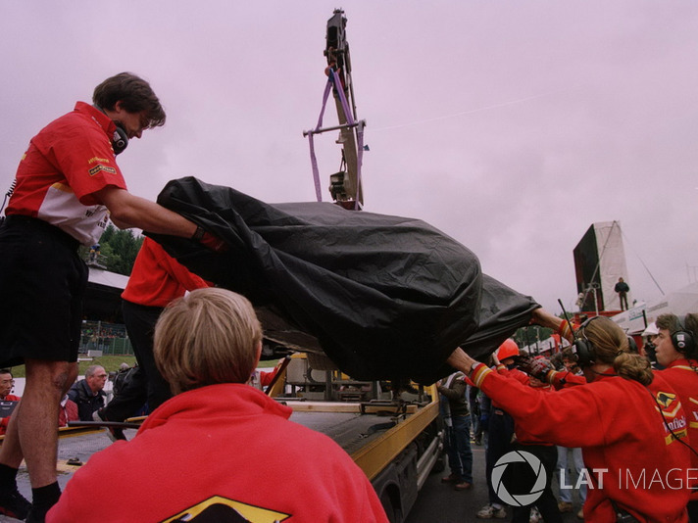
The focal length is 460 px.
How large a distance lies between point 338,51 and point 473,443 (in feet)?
29.7

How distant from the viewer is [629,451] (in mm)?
2324

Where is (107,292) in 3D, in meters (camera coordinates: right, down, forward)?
(-13.11, 1.67, 24.76)

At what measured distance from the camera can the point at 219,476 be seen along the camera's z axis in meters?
0.88

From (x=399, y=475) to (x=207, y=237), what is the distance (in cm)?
279

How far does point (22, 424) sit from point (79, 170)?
891 mm

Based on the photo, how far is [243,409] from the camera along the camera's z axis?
1009 mm

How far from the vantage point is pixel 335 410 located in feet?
16.4

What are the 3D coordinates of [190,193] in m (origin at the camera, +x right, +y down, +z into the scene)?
(-0.57, -0.24, 1.64)

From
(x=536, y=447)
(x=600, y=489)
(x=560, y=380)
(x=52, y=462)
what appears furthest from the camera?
(x=536, y=447)

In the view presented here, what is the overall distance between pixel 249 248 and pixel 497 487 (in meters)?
4.44

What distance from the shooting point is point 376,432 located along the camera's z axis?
3.50 metres

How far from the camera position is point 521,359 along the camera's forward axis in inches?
147

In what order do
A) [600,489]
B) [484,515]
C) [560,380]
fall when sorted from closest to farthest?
[600,489] → [560,380] → [484,515]

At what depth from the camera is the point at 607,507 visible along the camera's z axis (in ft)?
7.87

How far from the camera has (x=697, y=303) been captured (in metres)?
9.44

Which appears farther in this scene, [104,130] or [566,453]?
[566,453]

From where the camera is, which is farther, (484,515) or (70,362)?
(484,515)

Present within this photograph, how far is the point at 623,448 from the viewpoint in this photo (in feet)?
7.67

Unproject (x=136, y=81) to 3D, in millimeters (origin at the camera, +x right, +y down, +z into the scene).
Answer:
(-916, -776, 1973)

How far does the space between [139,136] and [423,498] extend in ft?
18.9

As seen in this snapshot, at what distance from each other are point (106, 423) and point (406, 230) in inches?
55.9

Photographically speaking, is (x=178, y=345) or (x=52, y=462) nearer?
(x=178, y=345)
